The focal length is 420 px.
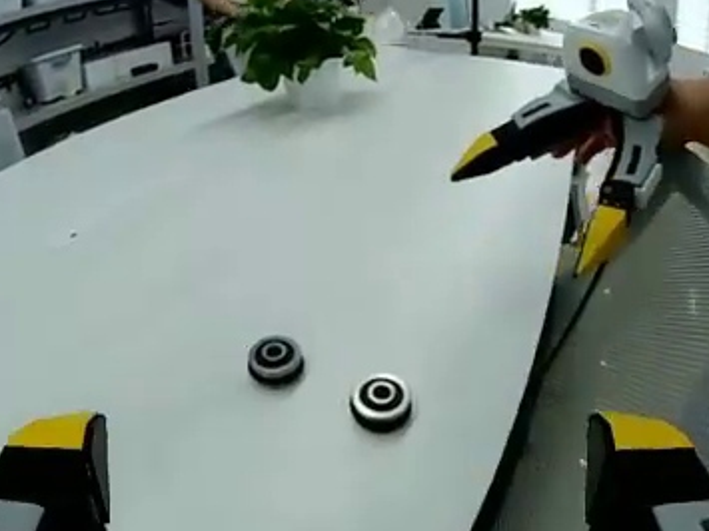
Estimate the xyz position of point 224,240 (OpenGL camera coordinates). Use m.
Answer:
(-0.156, 0.028, -0.490)

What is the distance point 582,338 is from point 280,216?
1.249ft

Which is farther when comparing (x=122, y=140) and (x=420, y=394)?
(x=122, y=140)

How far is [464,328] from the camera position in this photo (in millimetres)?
364

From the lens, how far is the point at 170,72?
223.0 cm

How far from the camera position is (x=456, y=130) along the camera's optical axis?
80.5 cm

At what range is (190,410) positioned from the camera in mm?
295

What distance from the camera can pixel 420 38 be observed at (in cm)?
189.7

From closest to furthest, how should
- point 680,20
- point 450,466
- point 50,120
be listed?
point 450,466 → point 50,120 → point 680,20

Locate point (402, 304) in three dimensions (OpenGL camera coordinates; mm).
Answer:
(45, -37, -393)

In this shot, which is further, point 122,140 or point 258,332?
point 122,140

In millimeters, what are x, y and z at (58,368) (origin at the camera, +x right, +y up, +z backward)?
(-276, -103, -317)

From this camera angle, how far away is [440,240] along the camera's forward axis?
47.9cm

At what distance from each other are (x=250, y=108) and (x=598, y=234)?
957 mm

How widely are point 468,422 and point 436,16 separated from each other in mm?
2228

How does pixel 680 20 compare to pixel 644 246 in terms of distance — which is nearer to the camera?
pixel 644 246

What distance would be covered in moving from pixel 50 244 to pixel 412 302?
1.652 feet

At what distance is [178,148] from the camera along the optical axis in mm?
785

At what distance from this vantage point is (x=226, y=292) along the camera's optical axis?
41.2cm

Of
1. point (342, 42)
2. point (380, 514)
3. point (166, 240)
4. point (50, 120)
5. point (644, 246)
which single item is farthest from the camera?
point (50, 120)

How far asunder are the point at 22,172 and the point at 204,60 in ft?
6.555

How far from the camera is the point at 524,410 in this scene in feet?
1.052

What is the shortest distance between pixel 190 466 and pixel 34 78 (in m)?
2.431
